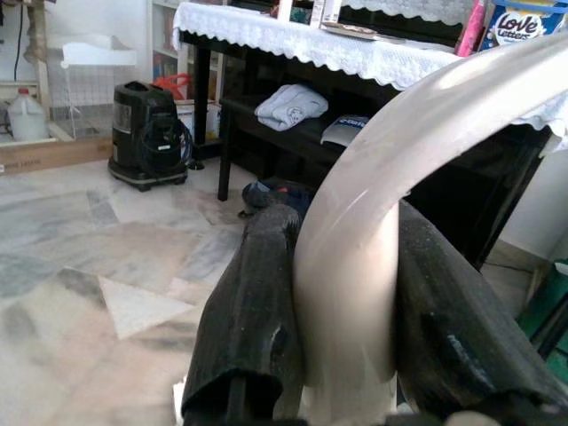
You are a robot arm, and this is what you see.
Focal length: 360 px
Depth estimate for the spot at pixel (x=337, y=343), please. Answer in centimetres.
6.3cm

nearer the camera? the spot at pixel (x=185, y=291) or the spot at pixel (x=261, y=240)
the spot at pixel (x=261, y=240)

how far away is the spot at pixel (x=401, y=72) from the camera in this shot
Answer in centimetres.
101.3cm

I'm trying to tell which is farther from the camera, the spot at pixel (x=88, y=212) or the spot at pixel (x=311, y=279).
the spot at pixel (x=88, y=212)

